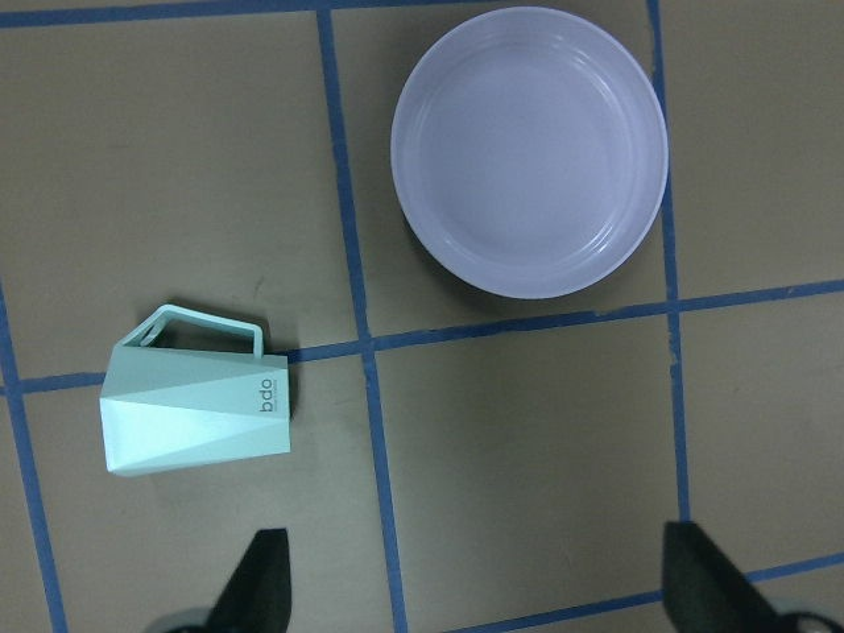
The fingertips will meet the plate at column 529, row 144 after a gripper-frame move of 6.1 cm right, 15.1 cm up and 30.4 cm forward.
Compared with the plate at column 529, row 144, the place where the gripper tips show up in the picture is lower.
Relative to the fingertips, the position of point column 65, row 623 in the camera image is lower.
